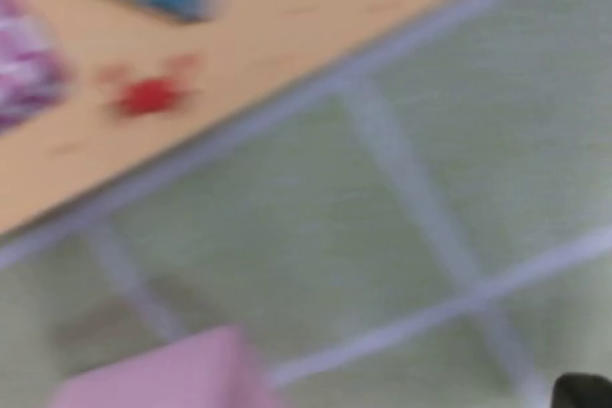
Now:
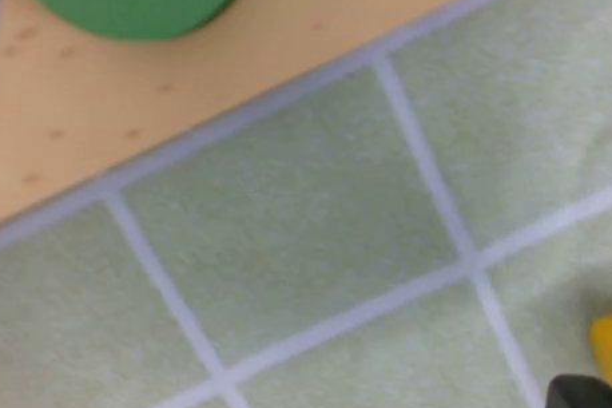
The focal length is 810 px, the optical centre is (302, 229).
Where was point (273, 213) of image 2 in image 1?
[542, 98]
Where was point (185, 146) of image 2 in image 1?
[441, 20]
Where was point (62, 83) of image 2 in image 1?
out of view
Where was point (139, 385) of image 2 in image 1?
[380, 295]
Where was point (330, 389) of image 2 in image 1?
[600, 308]
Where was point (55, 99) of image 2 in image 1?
out of view
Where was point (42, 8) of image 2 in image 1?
out of view
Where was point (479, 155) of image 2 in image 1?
out of view
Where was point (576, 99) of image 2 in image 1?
out of view
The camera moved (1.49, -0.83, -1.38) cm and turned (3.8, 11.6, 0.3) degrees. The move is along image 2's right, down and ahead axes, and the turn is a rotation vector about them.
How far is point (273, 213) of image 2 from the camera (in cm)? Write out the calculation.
Match in image 1: (542, 98)
Lens distortion: small
With the camera's turn undone = (542, 98) rotated by (-3.8, -11.6, -0.3) degrees = (370, 156)
Disparity in x = 370 - 273 = 97 px
Pixels from centre = 370 - 302 = 68 px
Depth = (focal length * move right - pixels from centre * move ahead) / disparity = (810 * 1.49 - 68 * (-1.38)) / 97 = (1206.9 - (-93.84)) / 97 = 1300.74 / 97 = 13.4 cm
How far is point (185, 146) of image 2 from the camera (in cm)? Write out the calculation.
Match in image 1: (441, 20)
Lens distortion: small
With the camera's turn undone = (441, 20) rotated by (-3.8, -11.6, -0.3) degrees = (274, 79)
Disparity in x = 274 - 185 = 89 px
Pixels from centre = 274 - 302 = -28 px
Depth = (focal length * move right - pixels from centre * move ahead) / disparity = (810 * 1.49 - (-28) * (-1.38)) / 89 = (1206.9 - 38.64) / 89 = 1168.26 / 89 = 13.1 cm
